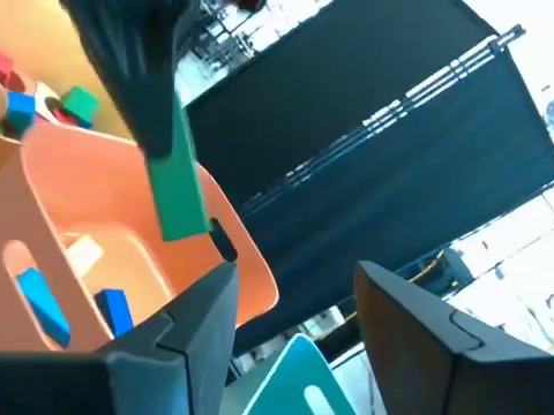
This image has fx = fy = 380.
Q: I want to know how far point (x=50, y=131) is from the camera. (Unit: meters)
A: 0.214 meters
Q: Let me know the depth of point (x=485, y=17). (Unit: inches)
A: 47.7 inches
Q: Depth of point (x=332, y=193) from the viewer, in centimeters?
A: 131.1 centimeters
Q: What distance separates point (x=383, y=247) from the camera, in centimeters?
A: 137.7 centimeters
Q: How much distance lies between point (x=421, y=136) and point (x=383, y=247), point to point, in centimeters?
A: 40.9 centimeters
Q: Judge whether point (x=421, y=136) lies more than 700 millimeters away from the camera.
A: Yes
